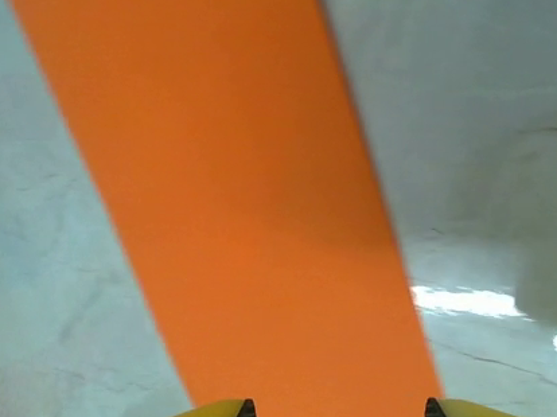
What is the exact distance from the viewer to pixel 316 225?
5.02 inches

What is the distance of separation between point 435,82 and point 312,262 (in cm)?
5.5

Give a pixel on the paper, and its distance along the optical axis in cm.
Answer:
(230, 171), 14.0 cm

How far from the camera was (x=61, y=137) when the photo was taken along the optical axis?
188 mm

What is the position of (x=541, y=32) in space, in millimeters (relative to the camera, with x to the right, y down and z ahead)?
(43, -29, 83)

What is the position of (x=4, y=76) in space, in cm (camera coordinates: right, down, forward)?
(-9.6, -4.7, 19.8)

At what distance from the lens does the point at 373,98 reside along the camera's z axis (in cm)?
10.7

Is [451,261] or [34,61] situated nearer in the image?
[451,261]

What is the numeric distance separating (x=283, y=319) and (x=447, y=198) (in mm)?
63

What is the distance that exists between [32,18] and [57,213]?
70 millimetres

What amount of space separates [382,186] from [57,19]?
0.379 feet

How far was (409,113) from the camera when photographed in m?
0.10

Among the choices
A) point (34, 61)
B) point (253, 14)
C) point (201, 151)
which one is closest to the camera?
point (253, 14)

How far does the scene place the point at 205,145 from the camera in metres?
0.14

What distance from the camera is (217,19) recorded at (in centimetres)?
12.6

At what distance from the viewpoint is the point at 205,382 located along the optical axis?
0.18m

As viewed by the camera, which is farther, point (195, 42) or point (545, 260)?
point (195, 42)

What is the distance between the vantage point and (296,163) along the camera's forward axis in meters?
0.12
